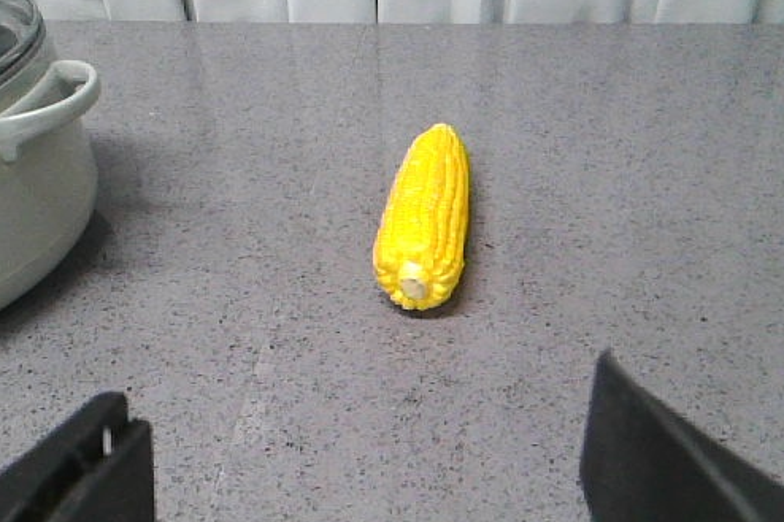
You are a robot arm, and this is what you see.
Is the yellow corn located on the left relative to the gripper in this image? Return JSON. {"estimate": false}
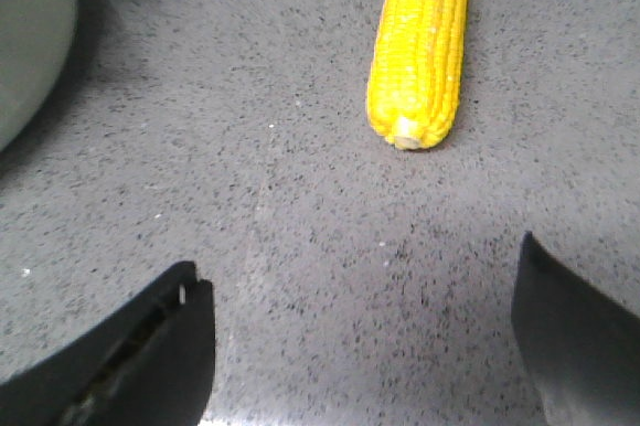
Is the yellow corn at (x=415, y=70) located on the left relative to the gripper in this image? Return JSON. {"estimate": false}
